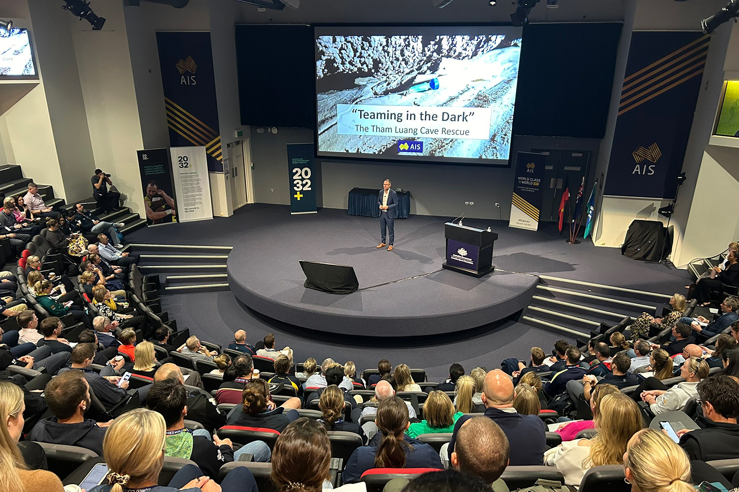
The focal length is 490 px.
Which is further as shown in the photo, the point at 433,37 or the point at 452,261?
the point at 433,37

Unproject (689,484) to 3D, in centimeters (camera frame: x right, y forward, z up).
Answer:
(130, 198, -97)

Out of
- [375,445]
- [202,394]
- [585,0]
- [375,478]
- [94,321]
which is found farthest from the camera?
[585,0]

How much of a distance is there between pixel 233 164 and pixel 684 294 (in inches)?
437

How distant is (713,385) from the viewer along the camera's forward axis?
313 centimetres

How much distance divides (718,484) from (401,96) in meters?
11.0

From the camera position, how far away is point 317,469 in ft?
6.69

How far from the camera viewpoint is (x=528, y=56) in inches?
443

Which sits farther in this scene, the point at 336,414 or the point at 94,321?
the point at 94,321

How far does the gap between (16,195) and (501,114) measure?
11023 mm

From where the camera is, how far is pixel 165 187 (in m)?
12.6

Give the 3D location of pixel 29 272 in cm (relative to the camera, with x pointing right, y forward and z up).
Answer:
(-503, 723, -40)

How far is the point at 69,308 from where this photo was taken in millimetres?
7066

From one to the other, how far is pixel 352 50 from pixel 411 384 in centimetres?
949

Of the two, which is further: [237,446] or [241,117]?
[241,117]

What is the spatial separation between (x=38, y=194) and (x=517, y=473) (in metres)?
11.5

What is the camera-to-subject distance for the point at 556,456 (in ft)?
10.0

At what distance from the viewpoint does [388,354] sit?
7.99 metres

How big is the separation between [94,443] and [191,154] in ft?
34.9

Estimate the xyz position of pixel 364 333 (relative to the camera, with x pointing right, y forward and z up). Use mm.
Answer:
(-75, 7996, -1439)

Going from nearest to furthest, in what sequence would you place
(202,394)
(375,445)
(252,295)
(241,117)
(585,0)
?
(375,445)
(202,394)
(252,295)
(585,0)
(241,117)

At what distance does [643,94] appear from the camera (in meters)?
10.0

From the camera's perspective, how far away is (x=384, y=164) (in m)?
13.4
